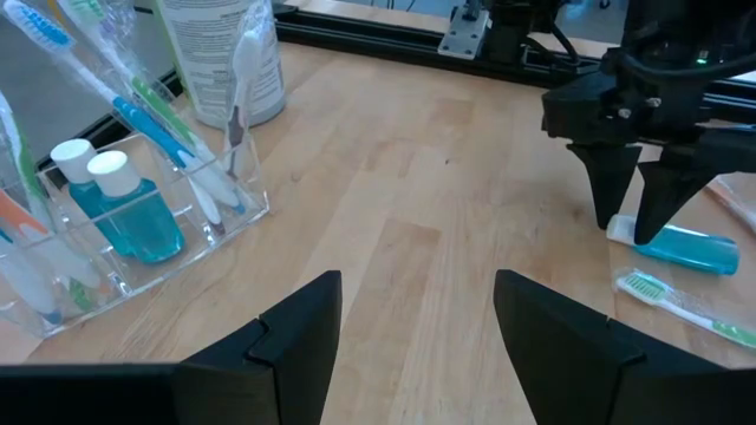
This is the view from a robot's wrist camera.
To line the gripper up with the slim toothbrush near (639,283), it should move eighteen centimetres right and nine centimetres down.
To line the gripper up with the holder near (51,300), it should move twenty-one centimetres left and seven centimetres down.
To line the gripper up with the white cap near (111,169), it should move seventeen centimetres left and zero centimetres up.
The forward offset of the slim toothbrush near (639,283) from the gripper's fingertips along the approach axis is fifteen centimetres.
